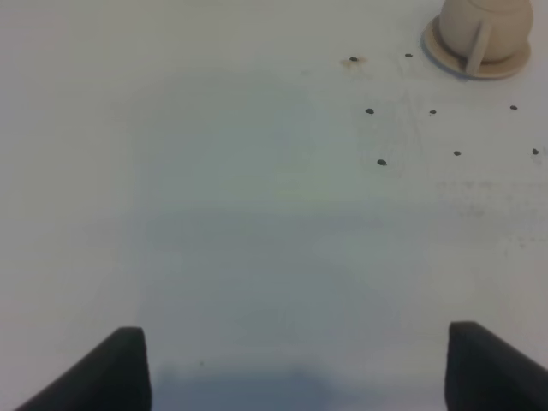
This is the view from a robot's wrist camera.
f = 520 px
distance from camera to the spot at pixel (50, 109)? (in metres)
0.48
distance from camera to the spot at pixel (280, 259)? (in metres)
0.41
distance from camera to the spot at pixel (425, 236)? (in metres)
0.42
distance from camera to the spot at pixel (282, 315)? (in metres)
0.38
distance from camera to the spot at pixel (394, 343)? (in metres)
0.38
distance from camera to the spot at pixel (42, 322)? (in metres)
0.37
